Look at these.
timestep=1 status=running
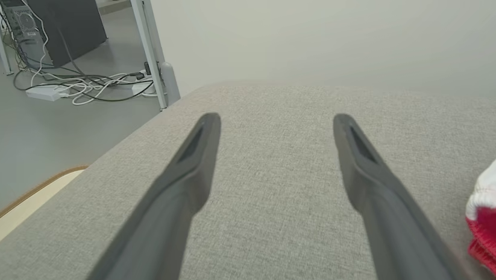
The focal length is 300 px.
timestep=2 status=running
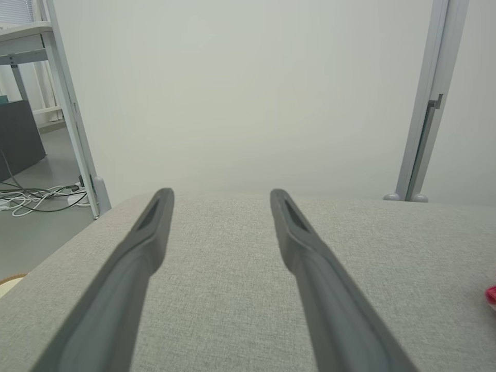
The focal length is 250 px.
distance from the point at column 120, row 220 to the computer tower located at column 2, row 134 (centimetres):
176.2
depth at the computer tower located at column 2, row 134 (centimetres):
147.9
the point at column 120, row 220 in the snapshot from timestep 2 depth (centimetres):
41.9
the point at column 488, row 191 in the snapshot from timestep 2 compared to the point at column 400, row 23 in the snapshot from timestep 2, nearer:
point at column 400, row 23 in the snapshot from timestep 2
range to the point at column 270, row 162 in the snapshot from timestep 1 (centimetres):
30.5
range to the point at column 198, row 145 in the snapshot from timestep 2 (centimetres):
77.6
